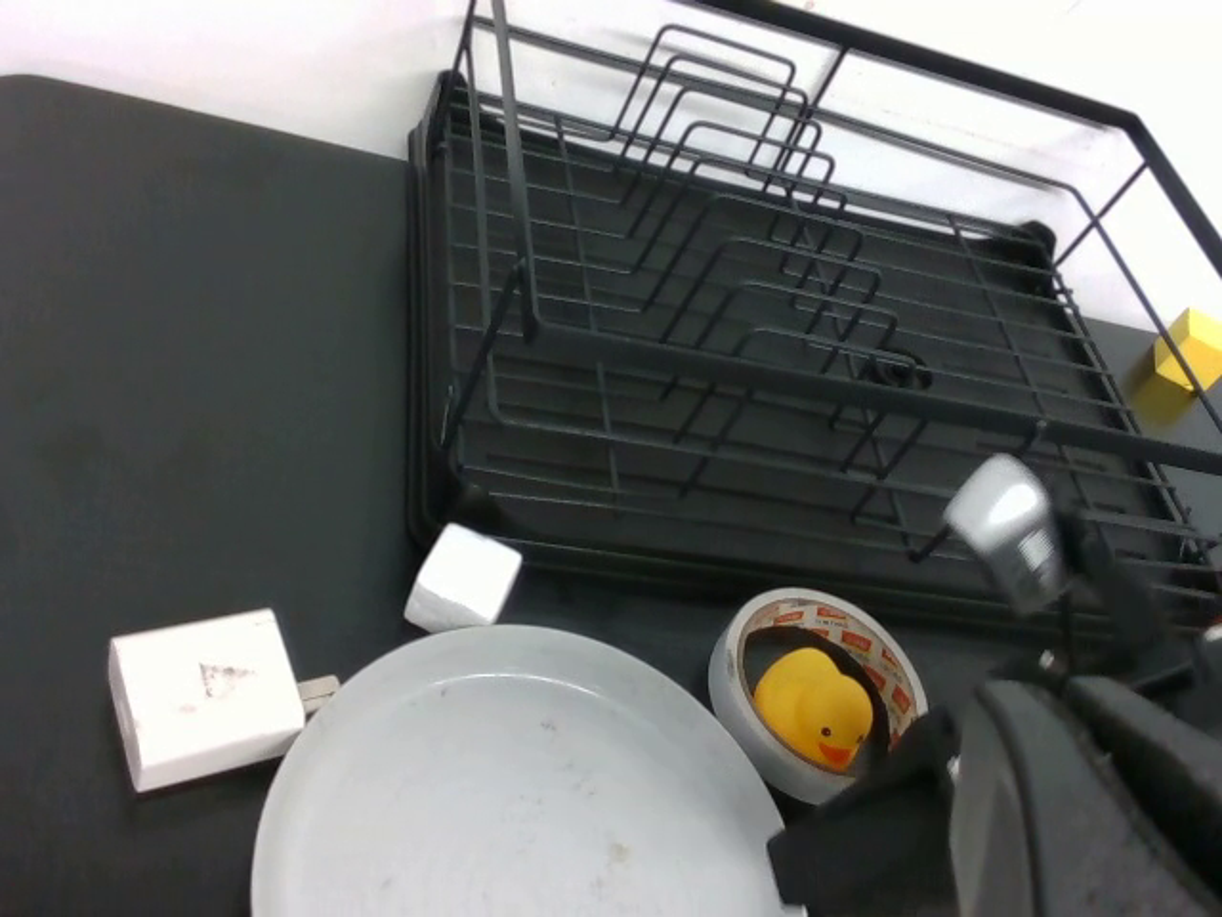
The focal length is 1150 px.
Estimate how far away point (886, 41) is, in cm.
67.8
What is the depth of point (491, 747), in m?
0.43
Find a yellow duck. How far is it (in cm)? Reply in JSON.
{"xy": [820, 705], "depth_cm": 47.0}
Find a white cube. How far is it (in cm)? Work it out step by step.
Position in the image: (463, 579)
Endpoints: (442, 632), (484, 538)
Apparent size = √((484 − 442)² + (632 − 538)²) = 103 px
Physical size ≈ 4.0 cm
Depth = focal length × physical size ÷ apparent size = 1150 × 4.0 ÷ 103 = 44.7 cm
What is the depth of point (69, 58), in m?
0.65
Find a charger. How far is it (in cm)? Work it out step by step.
Position in the image: (201, 698)
Endpoints: (207, 621), (242, 764)
Apparent size = √((242 − 207)² + (764 − 621)²) = 147 px
Physical size ≈ 5.1 cm
Depth = focal length × physical size ÷ apparent size = 1150 × 5.1 ÷ 147 = 39.9 cm
